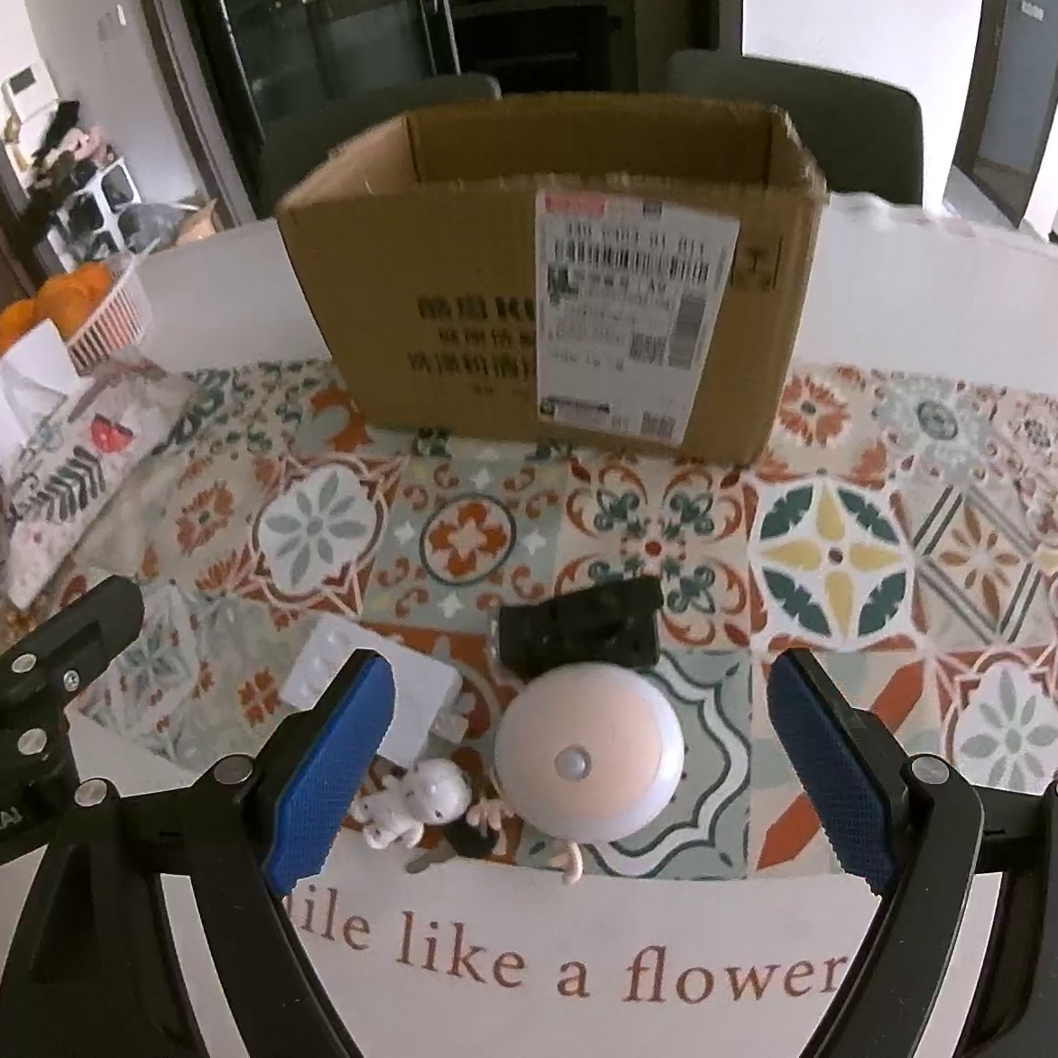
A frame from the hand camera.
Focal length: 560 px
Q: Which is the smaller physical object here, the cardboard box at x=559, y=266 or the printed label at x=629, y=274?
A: The printed label
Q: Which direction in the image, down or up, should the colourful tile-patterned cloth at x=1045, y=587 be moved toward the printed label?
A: Up
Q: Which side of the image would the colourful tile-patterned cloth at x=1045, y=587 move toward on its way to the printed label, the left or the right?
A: Left
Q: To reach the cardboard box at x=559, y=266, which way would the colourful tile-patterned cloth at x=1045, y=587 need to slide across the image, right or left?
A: Left
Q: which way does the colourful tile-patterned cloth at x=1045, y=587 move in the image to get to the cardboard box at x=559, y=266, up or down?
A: Up
